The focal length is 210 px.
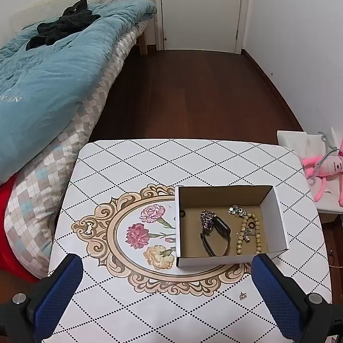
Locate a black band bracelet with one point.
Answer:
[217, 240]

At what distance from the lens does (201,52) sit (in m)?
1.941

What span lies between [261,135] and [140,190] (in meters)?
1.005

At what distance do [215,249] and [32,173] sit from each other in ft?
1.421

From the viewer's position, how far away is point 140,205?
15.33 inches

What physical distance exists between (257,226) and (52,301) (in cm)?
36.3

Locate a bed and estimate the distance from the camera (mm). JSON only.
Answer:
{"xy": [13, 108], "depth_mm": 358}

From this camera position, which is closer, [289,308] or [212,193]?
[289,308]

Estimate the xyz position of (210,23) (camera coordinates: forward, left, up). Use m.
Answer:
(1.690, -0.402, 1.554)

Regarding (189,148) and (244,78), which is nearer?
(189,148)

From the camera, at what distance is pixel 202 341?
0.239 m

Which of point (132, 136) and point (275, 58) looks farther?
point (275, 58)

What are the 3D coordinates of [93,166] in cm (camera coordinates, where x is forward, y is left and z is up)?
(44.8, 17.9, 1.5)

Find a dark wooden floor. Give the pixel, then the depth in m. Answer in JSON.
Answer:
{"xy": [197, 101], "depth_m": 1.336}

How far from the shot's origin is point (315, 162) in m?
0.740

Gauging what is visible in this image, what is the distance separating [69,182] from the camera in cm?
42.7

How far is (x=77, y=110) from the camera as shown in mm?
572

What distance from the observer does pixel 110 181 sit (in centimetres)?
42.4

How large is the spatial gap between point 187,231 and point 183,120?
37.56 inches

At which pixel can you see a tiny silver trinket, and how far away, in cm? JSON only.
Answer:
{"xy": [243, 296], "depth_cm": 28.2}

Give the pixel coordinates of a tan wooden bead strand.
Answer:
(248, 231)

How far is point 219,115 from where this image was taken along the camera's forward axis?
125.0 cm
